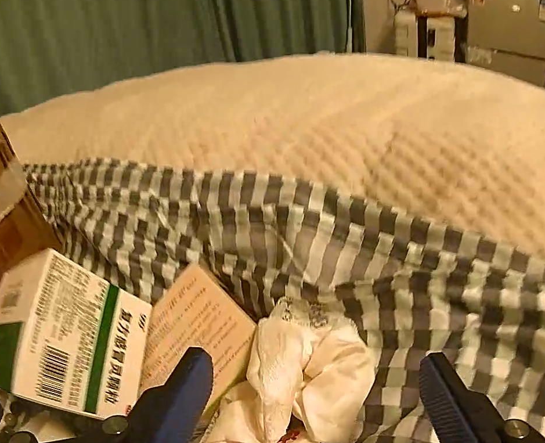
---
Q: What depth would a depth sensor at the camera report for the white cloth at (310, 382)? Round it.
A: 14 centimetres
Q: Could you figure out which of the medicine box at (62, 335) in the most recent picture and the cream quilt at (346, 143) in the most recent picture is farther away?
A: the cream quilt
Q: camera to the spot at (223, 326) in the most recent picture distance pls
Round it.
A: 18 centimetres
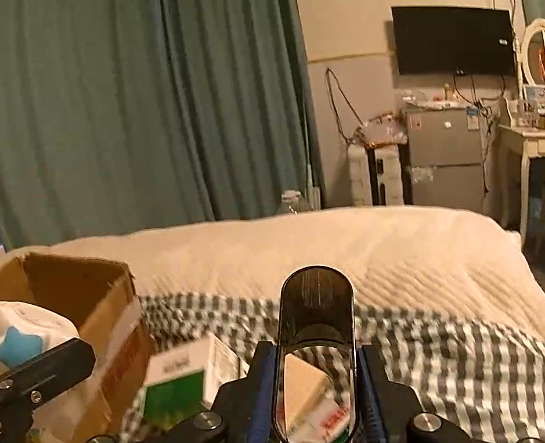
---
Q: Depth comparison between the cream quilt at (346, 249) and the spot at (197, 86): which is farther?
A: the spot at (197, 86)
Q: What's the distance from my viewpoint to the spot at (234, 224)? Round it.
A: 73 centimetres
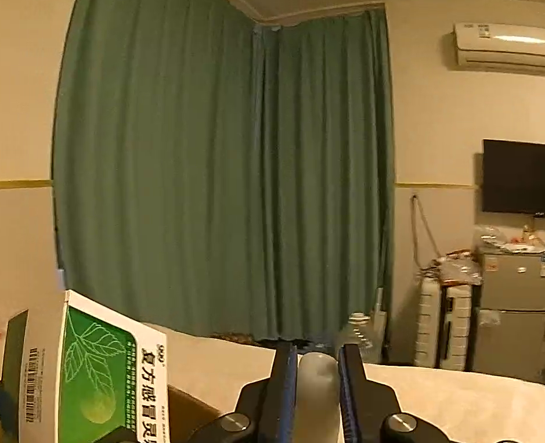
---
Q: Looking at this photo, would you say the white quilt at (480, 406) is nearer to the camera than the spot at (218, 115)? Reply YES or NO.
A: YES
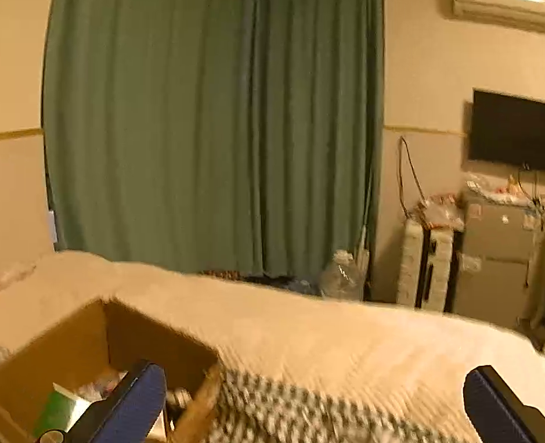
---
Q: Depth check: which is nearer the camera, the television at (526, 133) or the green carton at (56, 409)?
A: the green carton
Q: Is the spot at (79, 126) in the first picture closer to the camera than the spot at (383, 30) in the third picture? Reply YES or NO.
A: YES
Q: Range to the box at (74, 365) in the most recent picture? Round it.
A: 45 centimetres
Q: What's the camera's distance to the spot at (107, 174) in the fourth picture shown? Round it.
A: 139 centimetres
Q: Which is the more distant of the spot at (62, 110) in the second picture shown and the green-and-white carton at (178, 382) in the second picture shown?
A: the spot at (62, 110) in the second picture shown
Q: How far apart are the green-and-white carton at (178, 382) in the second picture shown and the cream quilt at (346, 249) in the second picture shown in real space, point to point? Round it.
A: 31 centimetres
